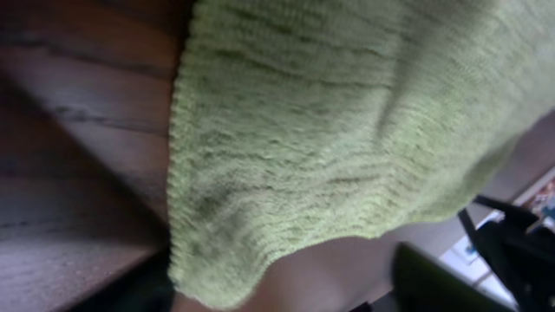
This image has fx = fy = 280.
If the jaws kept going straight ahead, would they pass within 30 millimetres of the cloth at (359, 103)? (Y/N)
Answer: N.
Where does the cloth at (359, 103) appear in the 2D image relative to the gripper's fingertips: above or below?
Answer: The cloth at (359, 103) appears above the gripper's fingertips in the 2D image.
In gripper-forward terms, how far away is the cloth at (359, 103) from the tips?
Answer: Something like 1.9 centimetres.
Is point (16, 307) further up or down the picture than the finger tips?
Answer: In the picture, point (16, 307) appears further down.
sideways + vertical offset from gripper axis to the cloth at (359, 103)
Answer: It's 2.7 centimetres right and 4.8 centimetres up in the gripper's frame.
